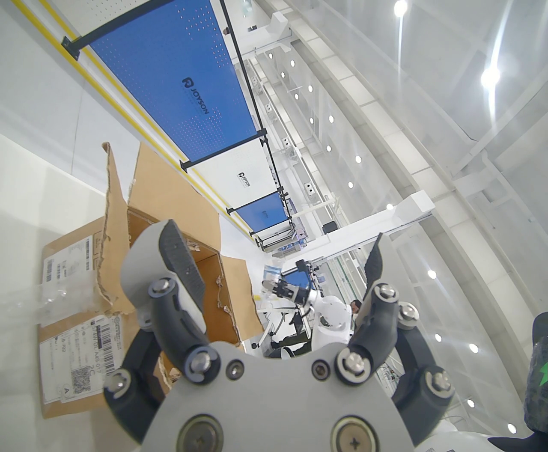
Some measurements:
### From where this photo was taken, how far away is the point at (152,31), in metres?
1.397 metres.

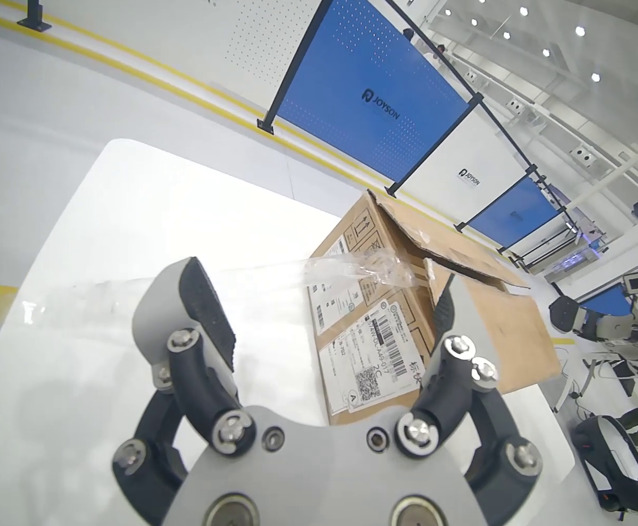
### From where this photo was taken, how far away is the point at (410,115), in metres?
2.057 metres.

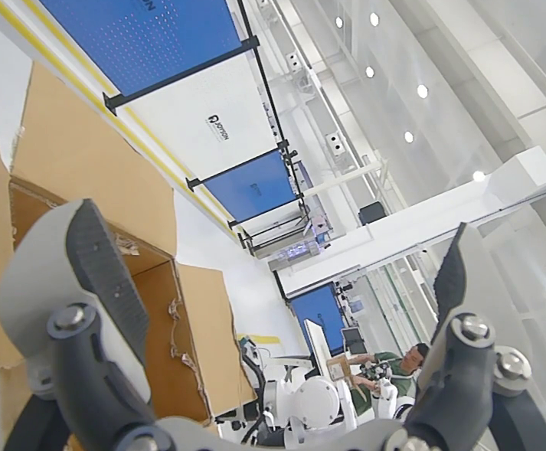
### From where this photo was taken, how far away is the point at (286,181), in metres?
4.327 metres.

